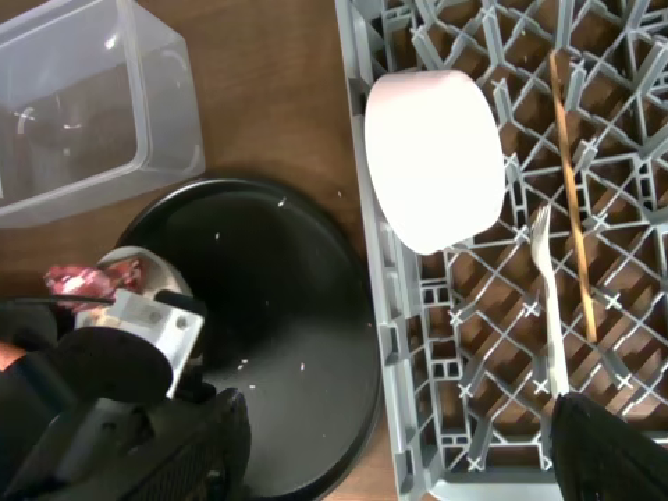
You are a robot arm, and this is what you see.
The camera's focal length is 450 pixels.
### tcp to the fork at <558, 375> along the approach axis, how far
22.1 cm

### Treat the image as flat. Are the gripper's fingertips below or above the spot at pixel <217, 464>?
above

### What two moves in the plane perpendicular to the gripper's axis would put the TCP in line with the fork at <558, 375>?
right by 12.7 cm, down by 17.4 cm

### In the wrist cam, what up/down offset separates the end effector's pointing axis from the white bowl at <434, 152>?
up by 1.7 cm

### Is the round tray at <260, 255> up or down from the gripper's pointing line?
down

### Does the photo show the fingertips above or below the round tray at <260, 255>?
below

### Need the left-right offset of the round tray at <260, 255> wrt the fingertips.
left by 15.1 cm

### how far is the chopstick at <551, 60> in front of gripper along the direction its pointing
34.1 cm

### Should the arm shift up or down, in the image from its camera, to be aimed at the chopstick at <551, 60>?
up

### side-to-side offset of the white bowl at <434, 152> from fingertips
right by 1.7 cm

